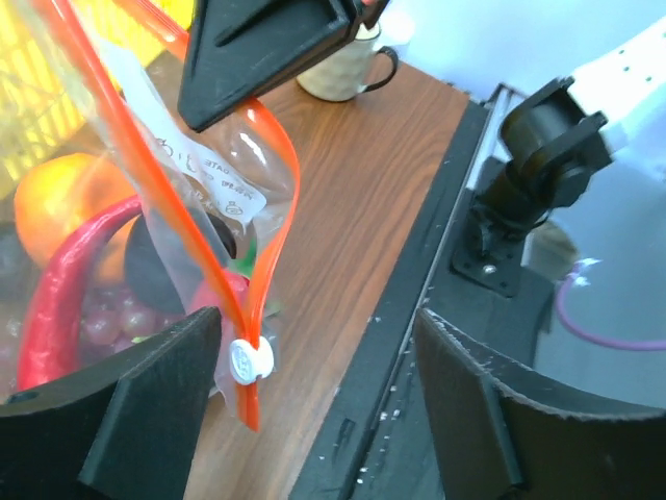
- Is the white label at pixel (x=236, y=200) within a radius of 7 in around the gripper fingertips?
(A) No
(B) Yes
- B
